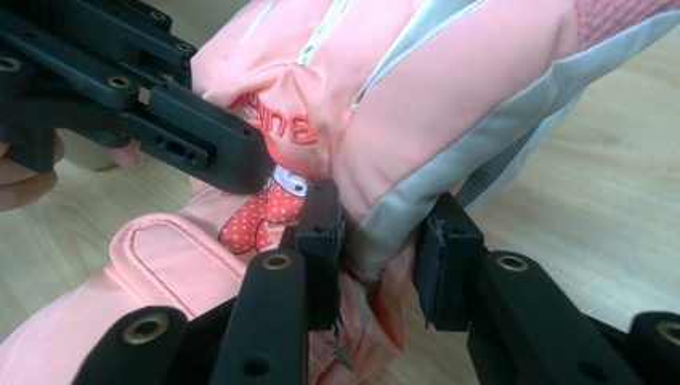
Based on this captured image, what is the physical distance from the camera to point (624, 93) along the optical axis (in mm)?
196

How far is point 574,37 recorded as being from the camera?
6.4cm

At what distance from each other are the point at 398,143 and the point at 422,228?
0.025 metres

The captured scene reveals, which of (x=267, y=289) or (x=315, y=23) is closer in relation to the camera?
(x=267, y=289)

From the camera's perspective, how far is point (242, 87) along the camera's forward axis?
0.319ft

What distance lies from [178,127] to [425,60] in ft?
0.199

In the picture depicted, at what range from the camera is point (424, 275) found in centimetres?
8.6

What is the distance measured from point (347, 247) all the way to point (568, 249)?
0.127 metres

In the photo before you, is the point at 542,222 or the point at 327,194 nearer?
the point at 327,194

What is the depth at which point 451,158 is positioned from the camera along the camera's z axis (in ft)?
0.238

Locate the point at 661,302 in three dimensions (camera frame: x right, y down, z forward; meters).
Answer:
(0.137, 0.046, 0.147)

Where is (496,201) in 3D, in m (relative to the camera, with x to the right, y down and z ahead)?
(0.083, 0.004, 0.182)

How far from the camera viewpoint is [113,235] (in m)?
0.225

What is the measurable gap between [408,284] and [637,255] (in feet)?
0.428

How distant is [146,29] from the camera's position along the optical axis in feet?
0.407

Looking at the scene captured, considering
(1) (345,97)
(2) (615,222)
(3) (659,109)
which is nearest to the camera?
(1) (345,97)

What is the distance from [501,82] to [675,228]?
16.0 cm

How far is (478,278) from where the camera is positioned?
0.072 metres

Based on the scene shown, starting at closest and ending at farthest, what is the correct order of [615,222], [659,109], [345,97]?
1. [345,97]
2. [615,222]
3. [659,109]

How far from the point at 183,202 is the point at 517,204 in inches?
7.83

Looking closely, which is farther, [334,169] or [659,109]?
[659,109]

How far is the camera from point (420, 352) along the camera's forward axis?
15.8cm

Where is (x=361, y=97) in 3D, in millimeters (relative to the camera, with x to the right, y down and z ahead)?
(6, -23, 84)
